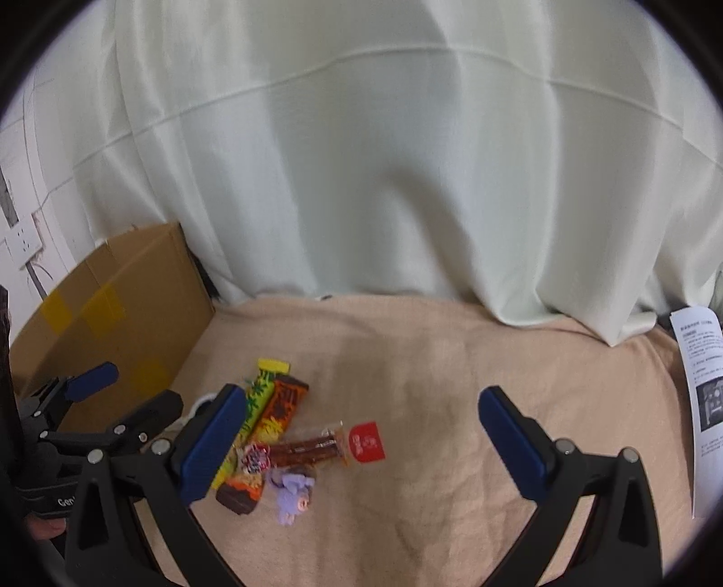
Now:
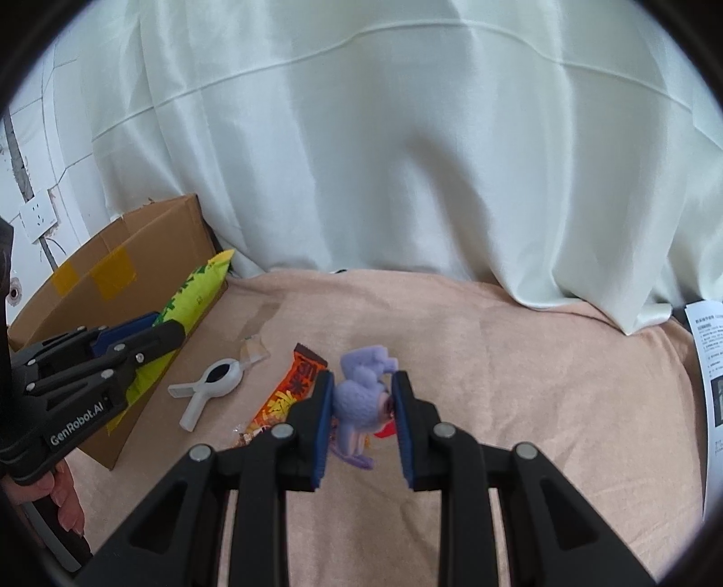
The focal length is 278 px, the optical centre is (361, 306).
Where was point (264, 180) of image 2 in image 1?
[246, 209]
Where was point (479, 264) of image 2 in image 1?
[462, 286]
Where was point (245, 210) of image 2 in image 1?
[228, 238]
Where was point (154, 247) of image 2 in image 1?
[141, 280]
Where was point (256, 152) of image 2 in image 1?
[237, 181]
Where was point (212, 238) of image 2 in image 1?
[197, 265]
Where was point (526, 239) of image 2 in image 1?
[509, 262]
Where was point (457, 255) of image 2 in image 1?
[441, 278]
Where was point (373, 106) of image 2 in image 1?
[353, 135]
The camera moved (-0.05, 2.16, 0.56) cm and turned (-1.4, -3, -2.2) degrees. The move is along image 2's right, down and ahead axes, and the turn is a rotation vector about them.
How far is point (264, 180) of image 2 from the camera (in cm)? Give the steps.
In image 1: (246, 209)
Lens distortion: too large to triangulate
Depth ≈ 28.5 cm
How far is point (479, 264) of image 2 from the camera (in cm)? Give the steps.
In image 1: (462, 286)
Lens distortion: too large to triangulate
Depth ≈ 29.6 cm
